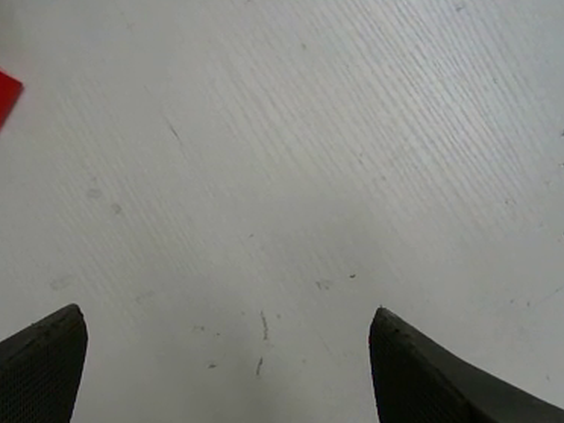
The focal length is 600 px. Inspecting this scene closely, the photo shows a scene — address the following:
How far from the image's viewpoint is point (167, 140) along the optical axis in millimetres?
319

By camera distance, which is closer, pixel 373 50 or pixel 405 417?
pixel 405 417

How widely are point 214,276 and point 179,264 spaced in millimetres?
20

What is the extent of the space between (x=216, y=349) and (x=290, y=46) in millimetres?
165

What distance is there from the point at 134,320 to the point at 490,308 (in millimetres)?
190

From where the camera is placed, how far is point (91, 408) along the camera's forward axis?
0.322 metres

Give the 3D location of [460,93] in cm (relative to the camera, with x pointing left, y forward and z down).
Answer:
(-9.0, 31.1, -5.9)

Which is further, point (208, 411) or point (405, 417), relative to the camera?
point (208, 411)

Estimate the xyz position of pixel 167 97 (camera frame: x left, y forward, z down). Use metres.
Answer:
(0.061, 0.319, -0.060)

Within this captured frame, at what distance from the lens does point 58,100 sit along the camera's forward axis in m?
0.323

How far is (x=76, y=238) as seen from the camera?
1.057 feet

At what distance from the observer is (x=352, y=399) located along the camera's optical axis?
1.028 feet

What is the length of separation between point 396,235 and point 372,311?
0.137 feet

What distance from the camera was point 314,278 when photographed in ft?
1.032

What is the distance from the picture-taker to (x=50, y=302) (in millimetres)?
323

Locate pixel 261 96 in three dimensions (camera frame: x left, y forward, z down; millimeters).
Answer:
(11, 316, -60)

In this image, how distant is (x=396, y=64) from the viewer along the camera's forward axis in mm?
313

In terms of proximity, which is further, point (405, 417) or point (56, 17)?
point (56, 17)

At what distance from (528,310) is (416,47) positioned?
0.479ft

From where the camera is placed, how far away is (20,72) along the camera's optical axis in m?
0.324

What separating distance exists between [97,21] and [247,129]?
100 mm
